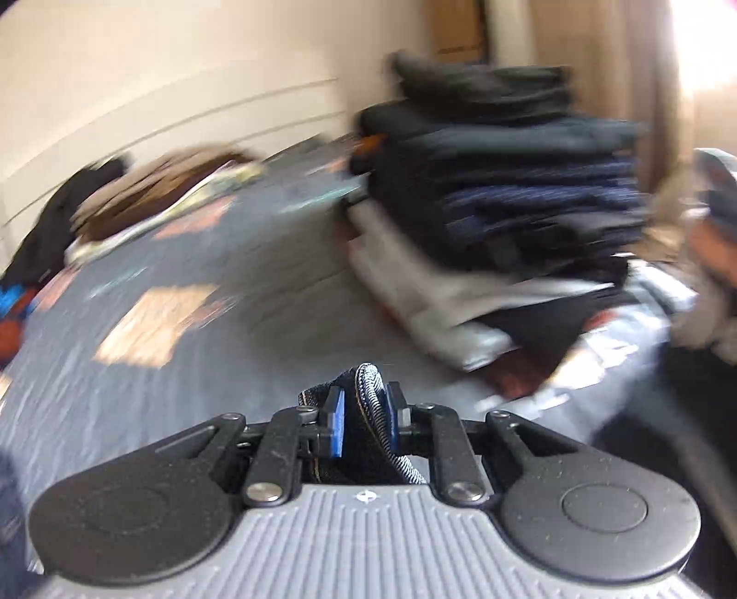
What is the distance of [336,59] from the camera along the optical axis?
119.6 centimetres

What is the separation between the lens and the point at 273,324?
39.7 cm

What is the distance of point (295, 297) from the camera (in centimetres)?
43.4

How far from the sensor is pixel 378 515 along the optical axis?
5.7 cm

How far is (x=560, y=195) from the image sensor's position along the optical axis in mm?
215

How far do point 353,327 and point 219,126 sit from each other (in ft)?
4.013

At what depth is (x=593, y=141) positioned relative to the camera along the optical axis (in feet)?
0.703

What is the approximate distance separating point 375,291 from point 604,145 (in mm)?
294

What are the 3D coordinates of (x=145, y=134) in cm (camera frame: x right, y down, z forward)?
(-87.0, -70.7, 102.9)

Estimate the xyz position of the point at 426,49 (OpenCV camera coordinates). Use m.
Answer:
(0.292, -1.259, 1.273)

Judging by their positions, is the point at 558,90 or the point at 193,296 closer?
the point at 558,90

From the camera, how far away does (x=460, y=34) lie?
107.3cm

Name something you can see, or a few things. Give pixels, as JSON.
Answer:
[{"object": "sleeve cuff", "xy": [369, 392]}]

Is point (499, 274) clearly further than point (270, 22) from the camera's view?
No

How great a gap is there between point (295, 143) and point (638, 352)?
1.384m

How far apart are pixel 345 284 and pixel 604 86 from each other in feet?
3.345

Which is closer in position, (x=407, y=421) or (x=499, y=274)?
(x=407, y=421)

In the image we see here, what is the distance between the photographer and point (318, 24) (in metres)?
1.093
